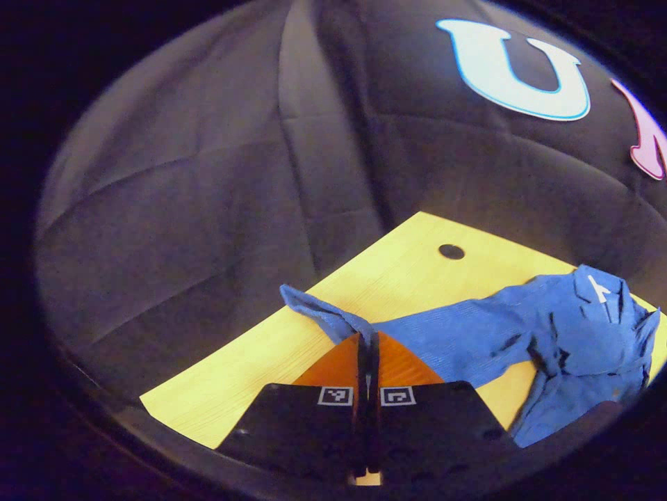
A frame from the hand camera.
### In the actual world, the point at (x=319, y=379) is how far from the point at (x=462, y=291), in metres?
0.286 m

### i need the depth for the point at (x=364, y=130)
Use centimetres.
49.3 cm

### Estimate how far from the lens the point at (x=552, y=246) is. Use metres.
0.307 m

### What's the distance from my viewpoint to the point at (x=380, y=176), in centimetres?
55.8 cm

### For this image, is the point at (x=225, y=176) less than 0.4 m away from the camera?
Nope

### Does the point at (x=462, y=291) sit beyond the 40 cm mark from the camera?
Nope

